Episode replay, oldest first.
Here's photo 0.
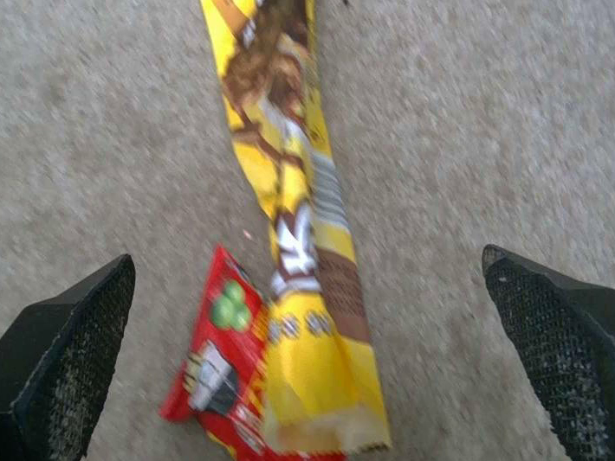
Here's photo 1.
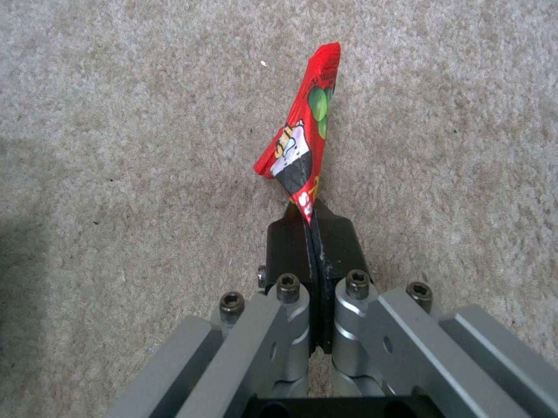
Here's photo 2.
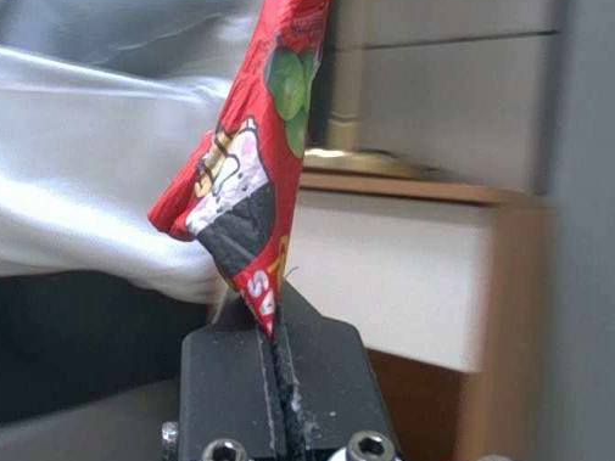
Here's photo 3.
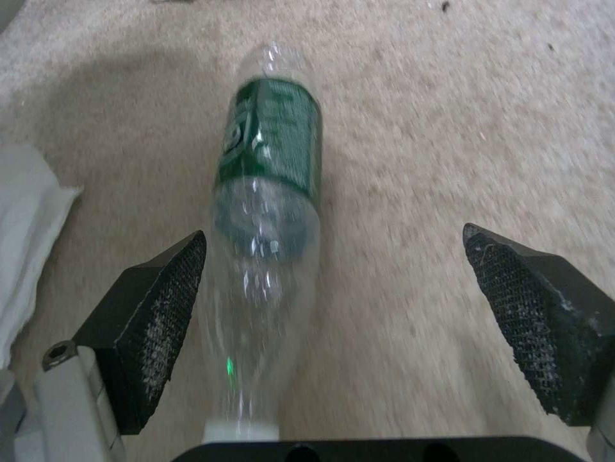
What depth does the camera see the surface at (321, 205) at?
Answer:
21.6 centimetres.
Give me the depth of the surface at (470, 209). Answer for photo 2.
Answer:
73.4 centimetres.
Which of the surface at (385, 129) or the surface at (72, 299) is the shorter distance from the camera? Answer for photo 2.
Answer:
The surface at (72, 299).
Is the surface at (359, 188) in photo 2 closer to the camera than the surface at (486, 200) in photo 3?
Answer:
No.
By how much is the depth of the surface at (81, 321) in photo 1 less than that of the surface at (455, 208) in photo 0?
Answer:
8.3 centimetres.
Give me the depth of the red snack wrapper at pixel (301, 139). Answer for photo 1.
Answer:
11.5 centimetres.
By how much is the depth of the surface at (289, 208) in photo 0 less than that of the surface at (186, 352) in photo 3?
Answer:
6.2 centimetres.
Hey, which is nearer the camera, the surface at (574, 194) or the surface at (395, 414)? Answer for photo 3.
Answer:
The surface at (395, 414).
